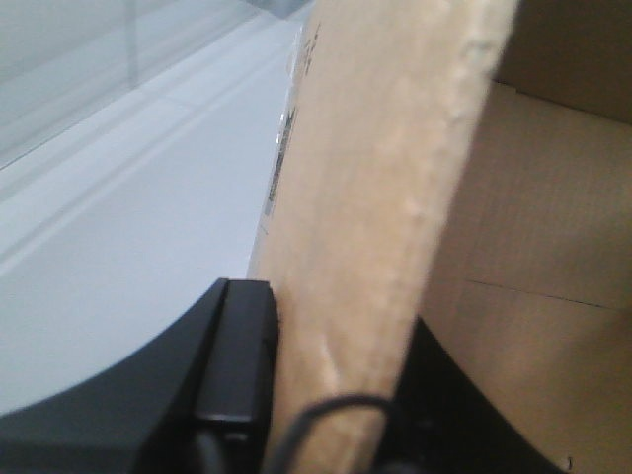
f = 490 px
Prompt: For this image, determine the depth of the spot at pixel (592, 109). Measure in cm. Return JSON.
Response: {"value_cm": 34.0}

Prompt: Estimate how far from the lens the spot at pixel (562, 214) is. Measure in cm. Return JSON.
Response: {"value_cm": 35.0}

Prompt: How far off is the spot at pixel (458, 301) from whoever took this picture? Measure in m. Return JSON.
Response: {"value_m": 0.346}

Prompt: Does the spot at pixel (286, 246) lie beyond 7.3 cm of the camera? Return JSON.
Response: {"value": true}

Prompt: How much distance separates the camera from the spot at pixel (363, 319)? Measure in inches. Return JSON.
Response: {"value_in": 2.6}

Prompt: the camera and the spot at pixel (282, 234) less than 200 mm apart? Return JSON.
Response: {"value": true}

